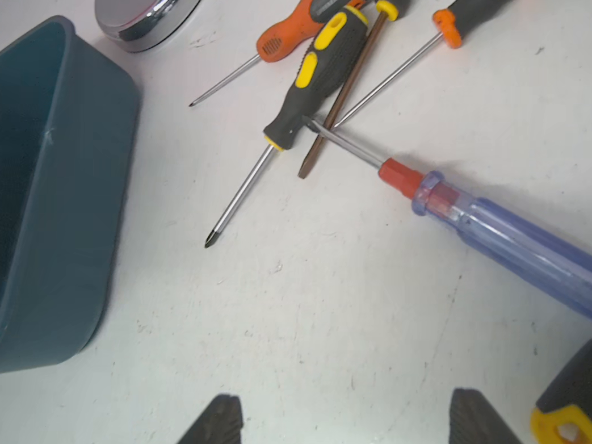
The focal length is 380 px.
Operator: Q: lateral offset of the blue-handled screwdriver at (514,245) from the end effector's fingertips. (in centimeters) Roughly is fine. Spell it out.
Robot: Seven centimetres to the right.
Operator: How far ahead of the fingertips is the blue-handled screwdriver at (514,245), measured along the gripper's pointing direction? (in centimeters) Roughly is fine. Spell it out.
Robot: Five centimetres.
